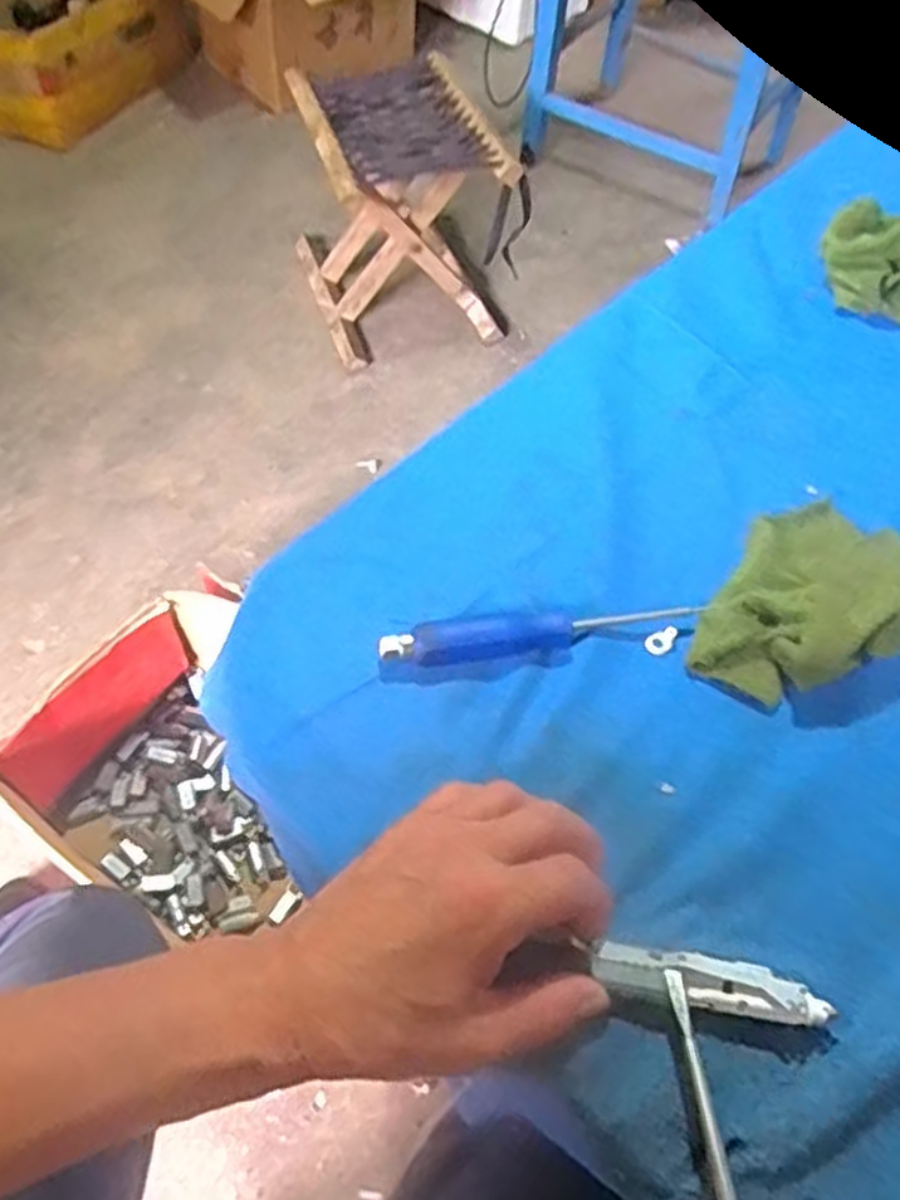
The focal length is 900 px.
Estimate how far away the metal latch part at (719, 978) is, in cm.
33.8
